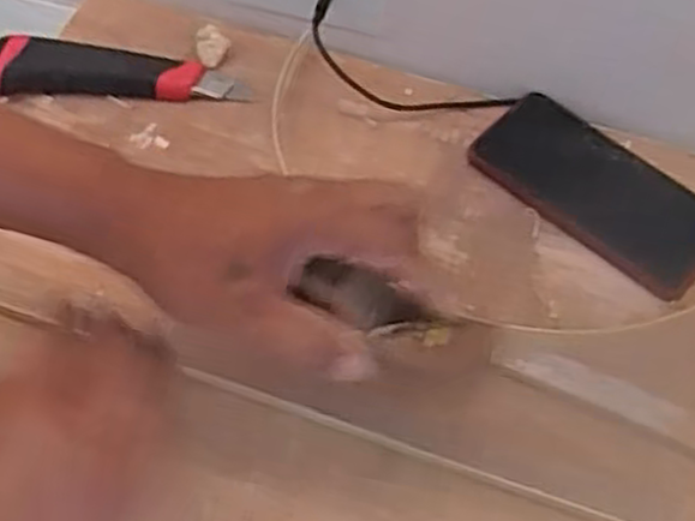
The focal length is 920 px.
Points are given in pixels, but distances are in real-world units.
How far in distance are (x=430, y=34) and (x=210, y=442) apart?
0.951 feet

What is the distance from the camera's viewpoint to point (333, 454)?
0.470 meters

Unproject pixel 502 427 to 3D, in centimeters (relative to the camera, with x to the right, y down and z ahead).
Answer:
(8.0, 8.6, 47.1)

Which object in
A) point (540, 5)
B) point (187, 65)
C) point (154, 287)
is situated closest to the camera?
point (154, 287)

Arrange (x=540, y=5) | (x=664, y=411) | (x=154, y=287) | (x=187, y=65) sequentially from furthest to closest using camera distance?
1. (x=187, y=65)
2. (x=540, y=5)
3. (x=664, y=411)
4. (x=154, y=287)

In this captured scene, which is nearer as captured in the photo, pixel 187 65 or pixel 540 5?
pixel 540 5

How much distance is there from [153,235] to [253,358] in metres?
0.121

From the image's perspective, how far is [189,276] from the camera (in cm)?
38.7

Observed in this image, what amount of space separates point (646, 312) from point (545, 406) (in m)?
0.086

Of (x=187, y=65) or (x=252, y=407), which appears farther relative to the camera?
(x=187, y=65)

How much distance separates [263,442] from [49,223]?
15.7 centimetres

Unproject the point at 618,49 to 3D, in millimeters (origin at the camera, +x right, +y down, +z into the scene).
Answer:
(163, -126, 545)

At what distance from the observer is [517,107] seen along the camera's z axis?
597mm

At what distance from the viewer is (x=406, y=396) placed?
47.7 cm

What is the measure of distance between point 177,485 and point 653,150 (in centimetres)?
35.7

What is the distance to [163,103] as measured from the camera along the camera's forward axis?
59.7 centimetres

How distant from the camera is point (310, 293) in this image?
0.407 meters

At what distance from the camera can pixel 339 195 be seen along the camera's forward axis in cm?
40.7

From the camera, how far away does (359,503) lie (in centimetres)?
45.9

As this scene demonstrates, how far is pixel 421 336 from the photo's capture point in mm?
411

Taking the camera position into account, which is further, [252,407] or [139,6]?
[139,6]

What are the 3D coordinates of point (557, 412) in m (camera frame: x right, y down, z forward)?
(0.110, 0.079, 0.476)

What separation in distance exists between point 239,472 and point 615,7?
32.9 cm
